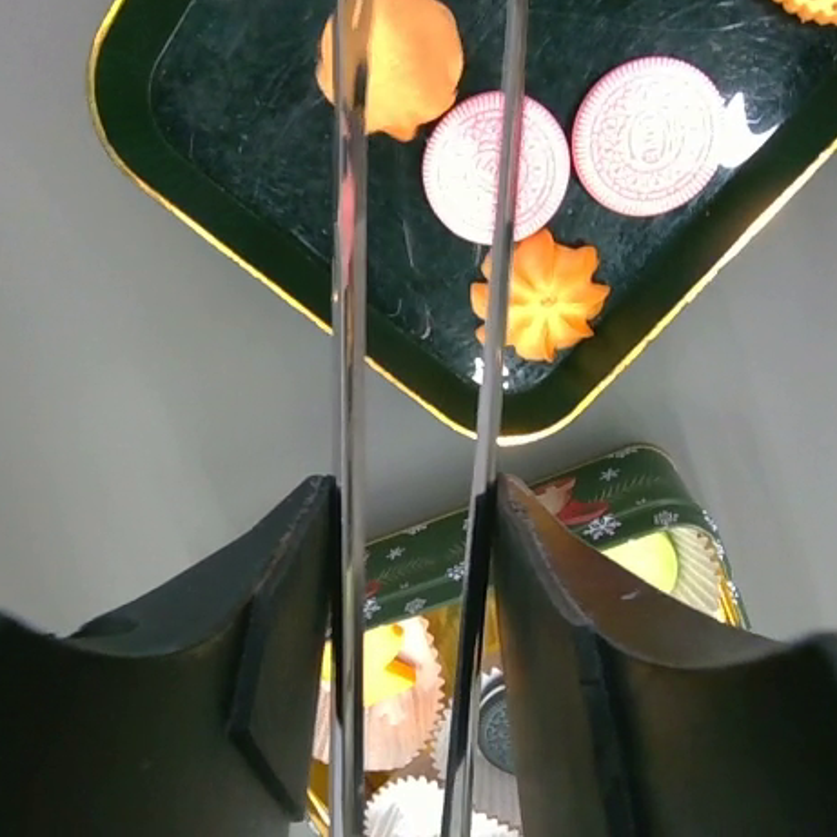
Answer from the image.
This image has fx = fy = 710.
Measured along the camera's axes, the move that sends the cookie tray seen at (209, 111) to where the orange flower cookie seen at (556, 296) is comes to 11.0 cm to the right, 5.9 cm down and 0.1 cm back.
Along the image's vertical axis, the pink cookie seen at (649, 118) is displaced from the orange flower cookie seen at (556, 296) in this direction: up.
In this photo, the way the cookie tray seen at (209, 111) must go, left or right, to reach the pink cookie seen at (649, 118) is right.
